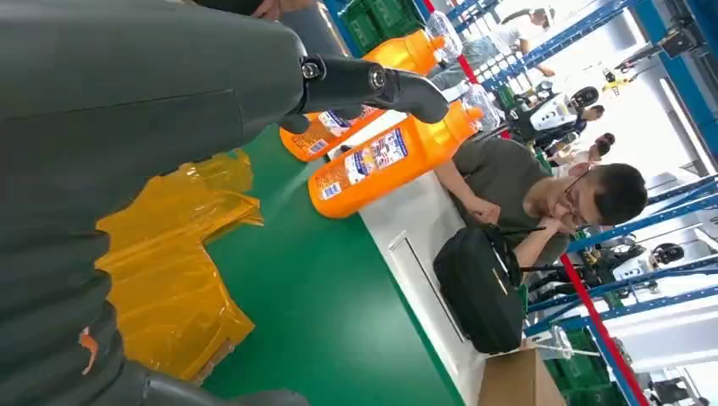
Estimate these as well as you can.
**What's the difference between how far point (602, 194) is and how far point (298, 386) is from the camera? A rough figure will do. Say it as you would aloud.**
fifty-five centimetres

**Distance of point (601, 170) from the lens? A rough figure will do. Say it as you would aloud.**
one hundred centimetres

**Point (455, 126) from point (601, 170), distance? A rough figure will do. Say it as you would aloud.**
seventy-five centimetres

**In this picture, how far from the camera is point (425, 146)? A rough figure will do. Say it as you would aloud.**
forty-eight centimetres

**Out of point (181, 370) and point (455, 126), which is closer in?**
point (181, 370)

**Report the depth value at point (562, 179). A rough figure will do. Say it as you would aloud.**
one hundred eight centimetres

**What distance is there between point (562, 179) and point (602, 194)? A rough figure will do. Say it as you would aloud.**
thirteen centimetres

